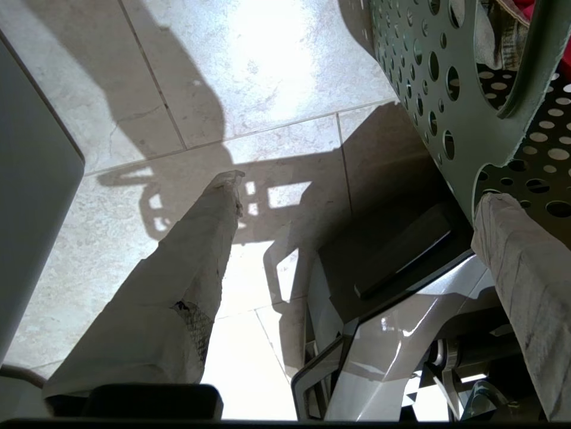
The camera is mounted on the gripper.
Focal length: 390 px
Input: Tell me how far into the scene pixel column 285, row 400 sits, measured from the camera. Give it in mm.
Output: Pixel column 285, row 400 sits about 953 mm away.
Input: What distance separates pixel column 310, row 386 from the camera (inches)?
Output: Pixel column 310, row 386 sits about 20.8 in away.
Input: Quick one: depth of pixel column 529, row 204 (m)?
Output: Close to 0.298 m.
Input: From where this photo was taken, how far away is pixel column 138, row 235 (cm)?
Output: 65.7 cm from the camera.
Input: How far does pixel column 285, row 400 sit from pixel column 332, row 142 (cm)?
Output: Roughly 68.6 cm in a straight line.
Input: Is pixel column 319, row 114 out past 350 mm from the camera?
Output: Yes.
